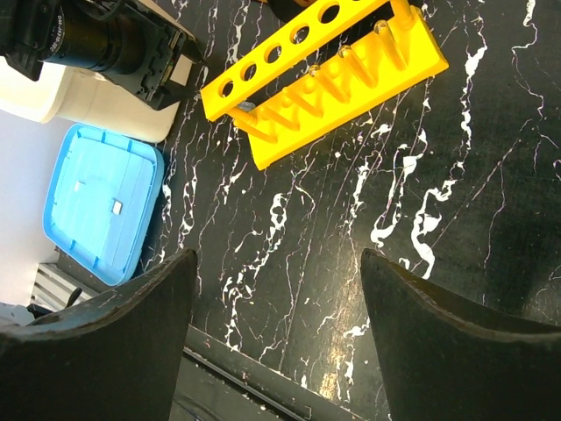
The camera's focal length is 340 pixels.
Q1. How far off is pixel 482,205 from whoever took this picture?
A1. Roughly 300 mm from the viewpoint.

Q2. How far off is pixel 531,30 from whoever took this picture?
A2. Roughly 297 mm from the viewpoint.

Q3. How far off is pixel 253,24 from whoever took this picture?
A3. Roughly 482 mm from the viewpoint.

